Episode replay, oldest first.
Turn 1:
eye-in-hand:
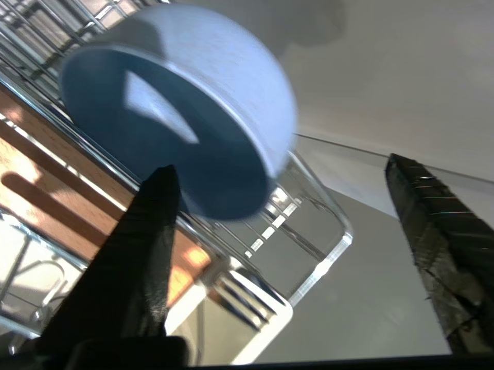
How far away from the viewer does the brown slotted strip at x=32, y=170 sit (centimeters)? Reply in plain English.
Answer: The brown slotted strip at x=32, y=170 is at a depth of 15.7cm.
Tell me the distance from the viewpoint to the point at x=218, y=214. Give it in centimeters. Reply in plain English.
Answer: The camera sees the point at x=218, y=214 at a depth of 17.5cm.
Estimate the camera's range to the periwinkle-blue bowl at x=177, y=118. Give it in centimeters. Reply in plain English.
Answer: The scene depth at the periwinkle-blue bowl at x=177, y=118 is 18.2cm.
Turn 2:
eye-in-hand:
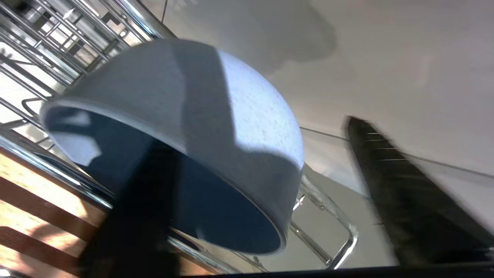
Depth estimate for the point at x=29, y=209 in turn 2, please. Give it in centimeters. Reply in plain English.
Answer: The range from the camera to the point at x=29, y=209 in turn 2 is 10.8cm.
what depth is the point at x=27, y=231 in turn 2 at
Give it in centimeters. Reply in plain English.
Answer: The picture puts the point at x=27, y=231 in turn 2 at a depth of 10.9cm.
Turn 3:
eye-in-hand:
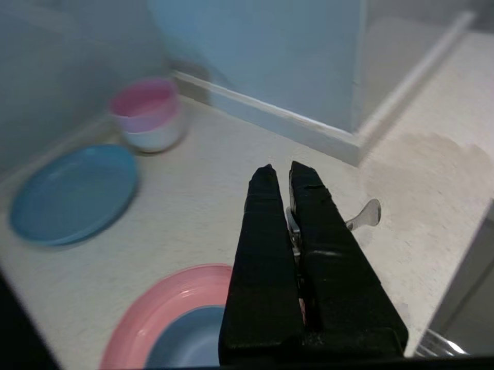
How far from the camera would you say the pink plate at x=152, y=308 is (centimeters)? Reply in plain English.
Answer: From the viewpoint of this photo, the pink plate at x=152, y=308 is 37.8cm away.
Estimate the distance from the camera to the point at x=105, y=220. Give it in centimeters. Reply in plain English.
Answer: The point at x=105, y=220 sits 48.1cm from the camera.
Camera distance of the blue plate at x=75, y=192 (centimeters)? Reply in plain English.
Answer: Relative to the camera, the blue plate at x=75, y=192 sits at a depth of 55.1cm.
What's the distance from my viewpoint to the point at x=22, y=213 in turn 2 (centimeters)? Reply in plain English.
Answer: The camera is separated from the point at x=22, y=213 in turn 2 by 10.7cm.
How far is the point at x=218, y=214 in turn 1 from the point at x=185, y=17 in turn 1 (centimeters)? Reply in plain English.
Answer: As the crow flies, the point at x=218, y=214 in turn 1 to the point at x=185, y=17 in turn 1 is 9.4cm.
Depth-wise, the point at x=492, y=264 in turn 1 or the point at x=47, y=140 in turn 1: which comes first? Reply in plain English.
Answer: The point at x=492, y=264 in turn 1 and the point at x=47, y=140 in turn 1 differ in depth, and the closer of them is the point at x=492, y=264 in turn 1.
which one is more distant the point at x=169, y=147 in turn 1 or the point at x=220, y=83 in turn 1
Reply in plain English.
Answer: Given the point at x=169, y=147 in turn 1 and the point at x=220, y=83 in turn 1, the farther one from the lens is the point at x=169, y=147 in turn 1.
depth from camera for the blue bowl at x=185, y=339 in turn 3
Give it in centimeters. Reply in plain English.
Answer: From the lens, the blue bowl at x=185, y=339 in turn 3 is about 33.3cm away.
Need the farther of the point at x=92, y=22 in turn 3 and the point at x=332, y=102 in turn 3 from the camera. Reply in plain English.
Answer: When the point at x=92, y=22 in turn 3 and the point at x=332, y=102 in turn 3 are compared by camera distance, the farther is the point at x=92, y=22 in turn 3.
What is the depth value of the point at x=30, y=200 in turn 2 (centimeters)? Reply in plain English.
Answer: The estimated depth of the point at x=30, y=200 in turn 2 from the camera is 10.8cm.
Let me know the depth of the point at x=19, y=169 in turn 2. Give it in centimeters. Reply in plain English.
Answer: The estimated depth of the point at x=19, y=169 in turn 2 from the camera is 10.4cm.
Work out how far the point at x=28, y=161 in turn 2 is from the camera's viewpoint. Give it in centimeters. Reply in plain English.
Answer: The point at x=28, y=161 in turn 2 lies at roughly 10.5cm from the camera.
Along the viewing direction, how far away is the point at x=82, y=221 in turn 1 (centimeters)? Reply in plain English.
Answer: Along the camera's viewing axis, the point at x=82, y=221 in turn 1 is 17.1cm out.
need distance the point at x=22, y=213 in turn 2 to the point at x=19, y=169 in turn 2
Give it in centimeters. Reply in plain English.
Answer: A string stretched from the point at x=22, y=213 in turn 2 to the point at x=19, y=169 in turn 2 would measure 1.9cm.
